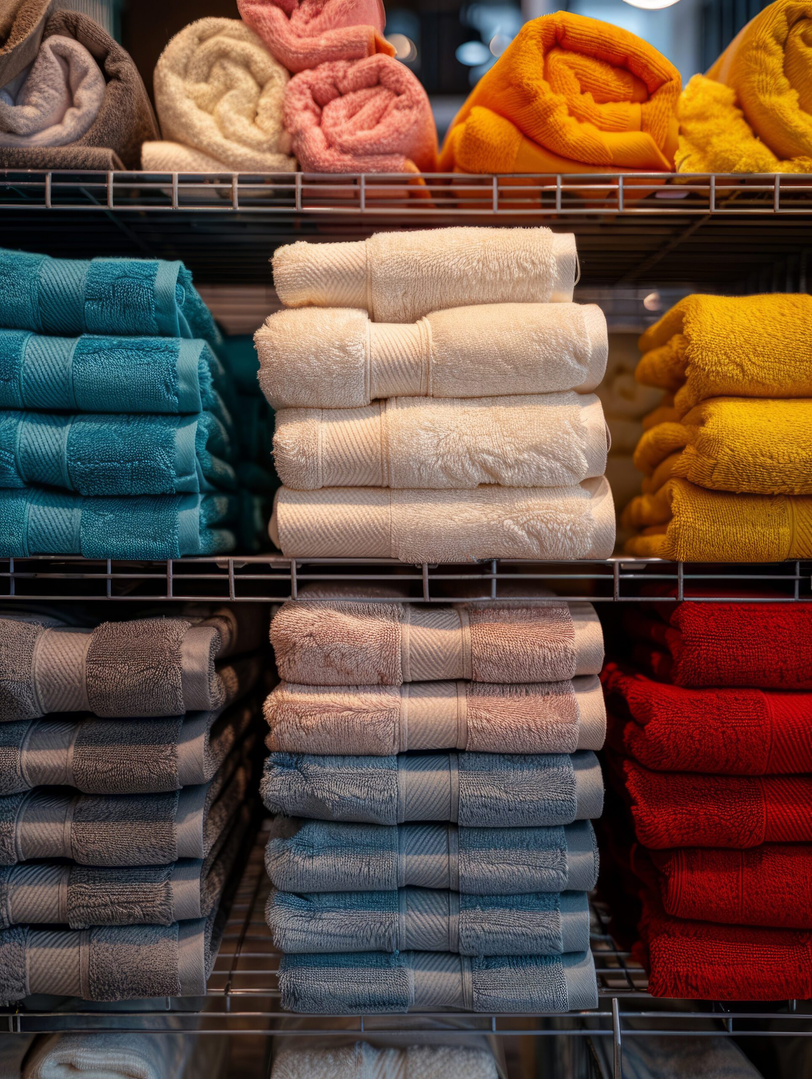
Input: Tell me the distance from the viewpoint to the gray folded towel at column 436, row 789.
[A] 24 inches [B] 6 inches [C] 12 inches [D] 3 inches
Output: A
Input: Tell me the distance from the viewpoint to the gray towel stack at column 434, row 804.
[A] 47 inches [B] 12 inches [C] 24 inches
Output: C
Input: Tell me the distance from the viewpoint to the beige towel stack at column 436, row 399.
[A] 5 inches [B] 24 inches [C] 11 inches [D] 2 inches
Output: B
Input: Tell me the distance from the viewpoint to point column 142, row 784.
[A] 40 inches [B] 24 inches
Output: B
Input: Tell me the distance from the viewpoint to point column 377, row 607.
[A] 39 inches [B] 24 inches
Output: B
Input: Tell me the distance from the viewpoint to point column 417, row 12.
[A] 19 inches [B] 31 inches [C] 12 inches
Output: B
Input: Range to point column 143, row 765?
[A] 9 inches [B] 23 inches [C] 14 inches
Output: B
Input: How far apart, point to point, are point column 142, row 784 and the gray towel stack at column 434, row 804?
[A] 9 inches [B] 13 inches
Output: A
